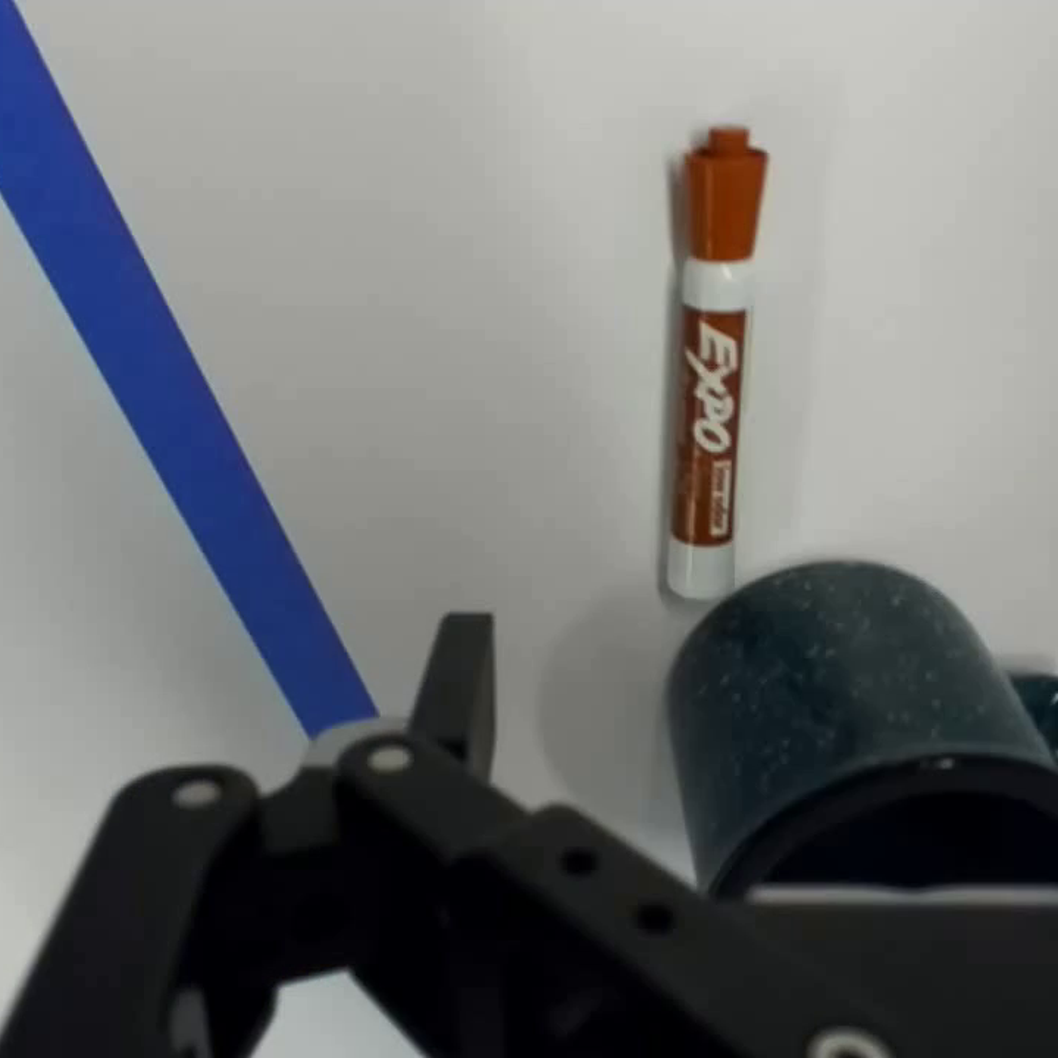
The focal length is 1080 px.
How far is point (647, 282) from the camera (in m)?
0.257
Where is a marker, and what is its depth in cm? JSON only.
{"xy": [726, 163], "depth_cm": 23.5}
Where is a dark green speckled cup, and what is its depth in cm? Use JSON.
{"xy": [870, 773], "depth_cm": 22.4}
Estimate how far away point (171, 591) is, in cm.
29.6
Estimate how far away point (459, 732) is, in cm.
12.6
